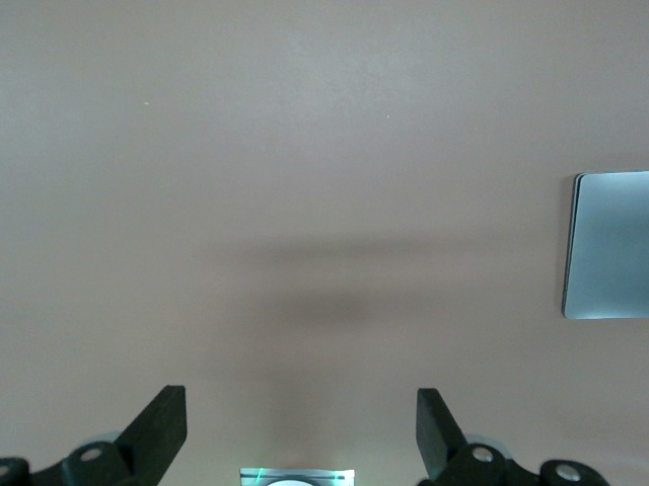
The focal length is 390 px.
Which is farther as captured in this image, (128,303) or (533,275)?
(128,303)

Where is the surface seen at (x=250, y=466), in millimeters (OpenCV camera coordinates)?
(-130, 370, 659)

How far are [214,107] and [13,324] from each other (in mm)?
473

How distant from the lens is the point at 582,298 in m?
0.555

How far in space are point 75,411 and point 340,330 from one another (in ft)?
1.535

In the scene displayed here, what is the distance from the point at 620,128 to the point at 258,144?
47.6cm

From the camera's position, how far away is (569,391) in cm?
59.5

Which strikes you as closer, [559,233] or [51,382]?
[559,233]

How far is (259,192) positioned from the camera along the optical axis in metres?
0.548

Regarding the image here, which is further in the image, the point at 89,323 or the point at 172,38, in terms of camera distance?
the point at 89,323

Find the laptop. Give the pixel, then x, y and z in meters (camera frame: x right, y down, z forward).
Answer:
[608, 246], at (0.387, -0.001, 0.536)

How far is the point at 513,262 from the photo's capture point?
0.556 metres

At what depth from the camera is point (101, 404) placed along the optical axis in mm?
644

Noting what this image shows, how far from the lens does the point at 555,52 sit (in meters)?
0.489

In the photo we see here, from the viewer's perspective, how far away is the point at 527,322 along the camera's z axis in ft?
1.884

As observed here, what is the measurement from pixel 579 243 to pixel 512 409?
0.898ft

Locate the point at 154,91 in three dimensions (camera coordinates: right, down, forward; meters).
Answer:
(-0.231, -0.209, 0.522)

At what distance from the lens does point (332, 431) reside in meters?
0.634
